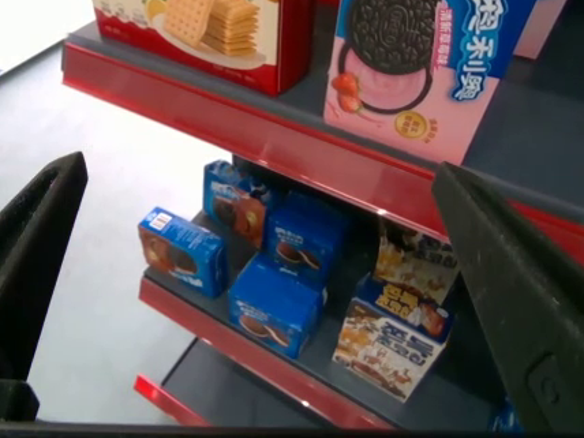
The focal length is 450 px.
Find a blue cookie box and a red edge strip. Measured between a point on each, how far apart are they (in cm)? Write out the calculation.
Blue cookie box: pixel (307, 225), depth ≈ 64.9 cm
Red edge strip: pixel (285, 377), depth ≈ 61.5 cm
Difference across the image ≈ 21.2 cm
Depth difference = 64.9 − 61.5 = 3.4 cm
Total distance = √(difference across the image² + depth difference²) = √(21.2² + 3.4²) = 21.5 cm
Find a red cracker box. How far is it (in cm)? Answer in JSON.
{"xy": [198, 3], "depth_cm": 31.7}
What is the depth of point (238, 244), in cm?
71.9
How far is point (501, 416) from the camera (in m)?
0.514
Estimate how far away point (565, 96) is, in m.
0.321
